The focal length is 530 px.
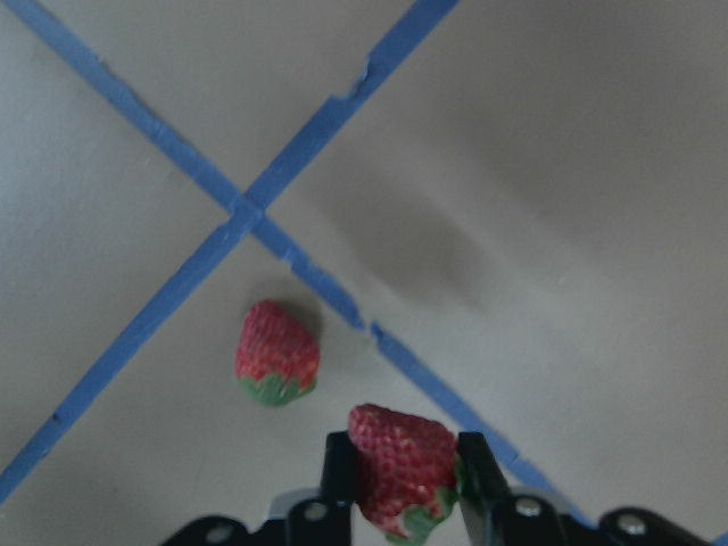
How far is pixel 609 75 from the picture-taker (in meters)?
0.17

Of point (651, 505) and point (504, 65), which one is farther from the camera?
point (651, 505)

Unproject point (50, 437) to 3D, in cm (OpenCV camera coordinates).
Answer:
(-14.5, 7.5, 24.2)

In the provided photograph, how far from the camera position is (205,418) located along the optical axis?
228mm

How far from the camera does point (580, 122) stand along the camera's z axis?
17.3 centimetres

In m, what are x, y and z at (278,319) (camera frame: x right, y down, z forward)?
(-0.032, 0.016, 0.193)

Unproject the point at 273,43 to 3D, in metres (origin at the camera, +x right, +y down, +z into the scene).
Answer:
(-0.031, -0.077, 0.176)

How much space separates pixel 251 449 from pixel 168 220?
0.344ft

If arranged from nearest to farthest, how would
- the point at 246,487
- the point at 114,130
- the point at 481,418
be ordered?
the point at 114,130, the point at 481,418, the point at 246,487

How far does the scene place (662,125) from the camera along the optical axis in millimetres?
171

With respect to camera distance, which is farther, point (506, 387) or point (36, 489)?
point (36, 489)

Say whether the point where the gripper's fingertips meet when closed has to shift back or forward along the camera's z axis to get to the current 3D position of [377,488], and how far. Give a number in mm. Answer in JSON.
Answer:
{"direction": "back", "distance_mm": 30}

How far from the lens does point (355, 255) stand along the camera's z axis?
0.645ft

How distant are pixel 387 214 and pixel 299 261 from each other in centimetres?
3.8

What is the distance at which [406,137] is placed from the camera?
0.18 m

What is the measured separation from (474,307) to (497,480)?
80 mm

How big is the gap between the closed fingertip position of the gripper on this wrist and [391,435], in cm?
3.0

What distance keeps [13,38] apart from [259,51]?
0.09 meters

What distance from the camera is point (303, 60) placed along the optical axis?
177mm

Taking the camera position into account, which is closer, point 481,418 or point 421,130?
point 421,130

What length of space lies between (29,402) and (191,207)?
0.13m

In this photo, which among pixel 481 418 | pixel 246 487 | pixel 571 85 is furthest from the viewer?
pixel 246 487

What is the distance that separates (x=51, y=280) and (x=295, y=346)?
4.31 inches

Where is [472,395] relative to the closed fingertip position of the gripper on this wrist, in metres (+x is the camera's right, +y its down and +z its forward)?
(0.030, -0.010, 0.049)

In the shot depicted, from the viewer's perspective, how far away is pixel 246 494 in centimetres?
23.9

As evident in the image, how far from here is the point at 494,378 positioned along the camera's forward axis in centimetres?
20.6

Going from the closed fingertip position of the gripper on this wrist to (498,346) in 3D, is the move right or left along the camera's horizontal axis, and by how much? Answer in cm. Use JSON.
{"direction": "right", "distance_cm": 3.9}
